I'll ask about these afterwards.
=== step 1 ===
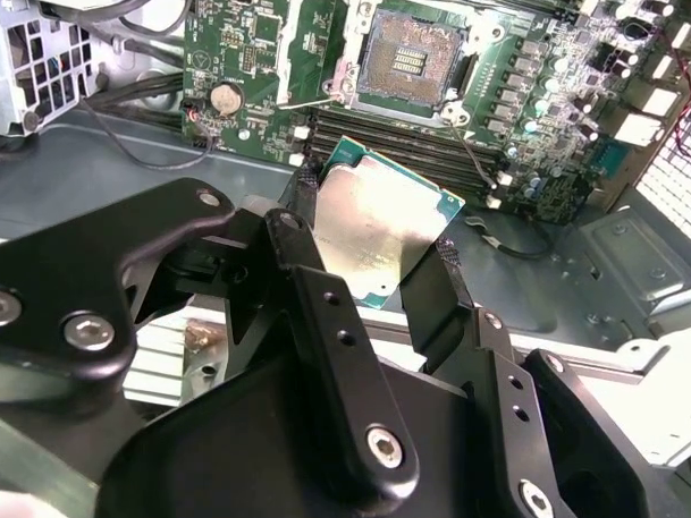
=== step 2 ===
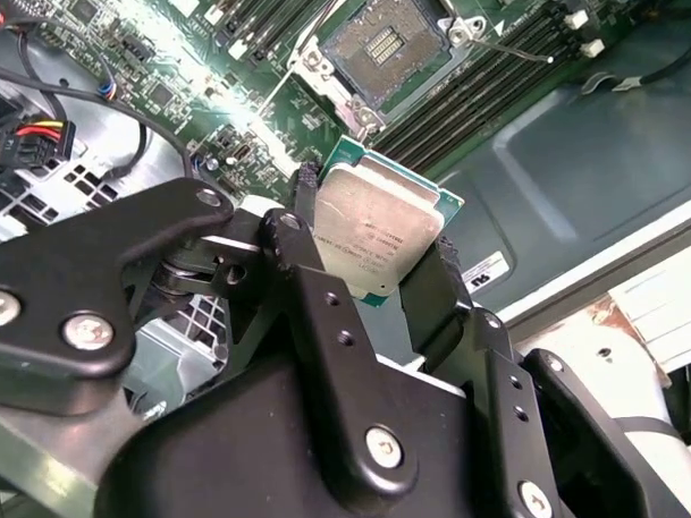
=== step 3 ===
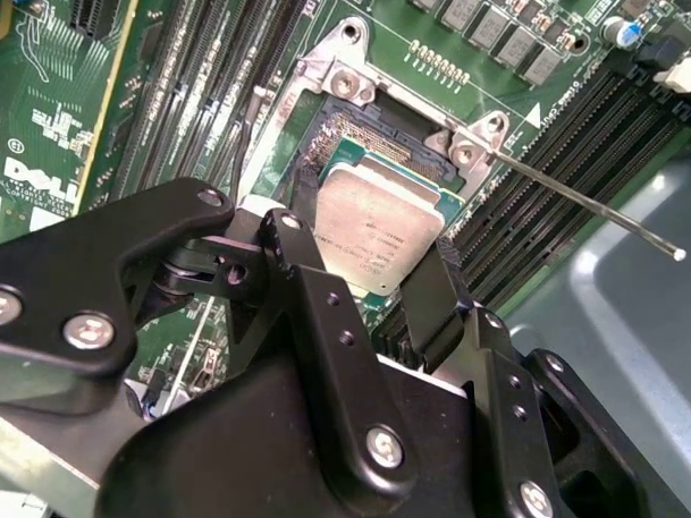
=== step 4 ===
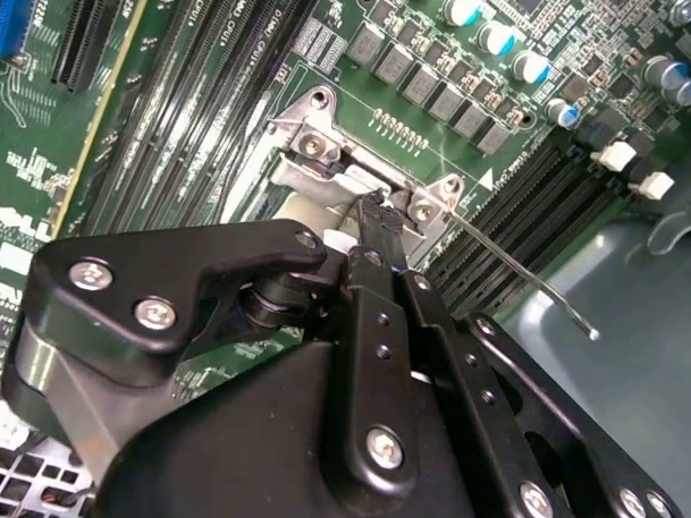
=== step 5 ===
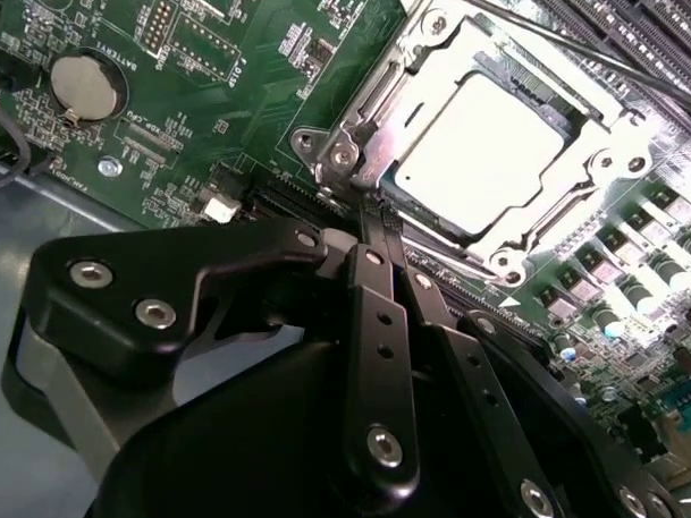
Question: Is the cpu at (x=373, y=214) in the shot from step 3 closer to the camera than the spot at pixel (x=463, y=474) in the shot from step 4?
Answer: No.

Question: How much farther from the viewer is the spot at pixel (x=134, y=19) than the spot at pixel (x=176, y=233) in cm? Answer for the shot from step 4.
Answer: 3.6

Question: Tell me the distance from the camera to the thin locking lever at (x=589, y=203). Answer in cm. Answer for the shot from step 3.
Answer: 11.0

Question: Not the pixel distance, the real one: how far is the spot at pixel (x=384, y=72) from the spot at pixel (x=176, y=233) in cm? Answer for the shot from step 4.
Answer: 8.1

